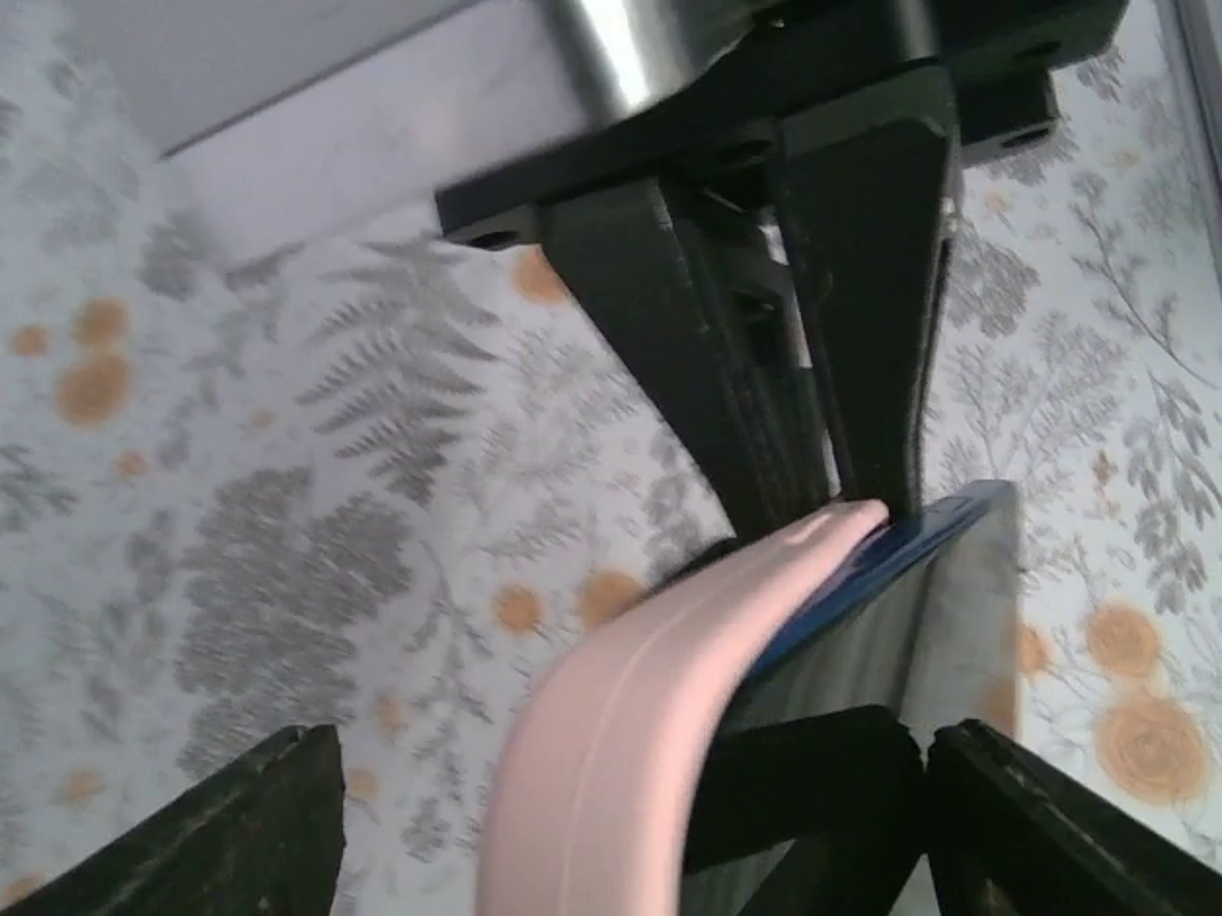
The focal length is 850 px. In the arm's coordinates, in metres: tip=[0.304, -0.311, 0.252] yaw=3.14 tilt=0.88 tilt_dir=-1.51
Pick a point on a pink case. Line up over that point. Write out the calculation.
Pink case: pixel (614, 729)
Going straight down, the gripper lands at: (631, 770)
Error right in the picture ≈ 0.002 m
Error up in the picture ≈ 0.000 m
Picture right, in the arm's axes = (cos(yaw), sin(yaw)) = (cos(3.14), sin(3.14)) = (-1.000, 0.002)
Picture up, in the arm's axes = (-sin(yaw), cos(yaw)) = (-0.002, -1.000)
Move = error right × picture right + error up × picture up = 0.002 × (-1.000, 0.002) + 0.000 × (-0.002, -1.000) = (-0.002, 0.000) m
Goal = tip + move = (0.304, -0.311) + (-0.002, 0.000) = (0.302, -0.311) m
Length of the move = √((-0.002)² + 0.000²) = 0.002 m
Already lined up (within 0.02 m)? 0.002 < 0.02, so yes
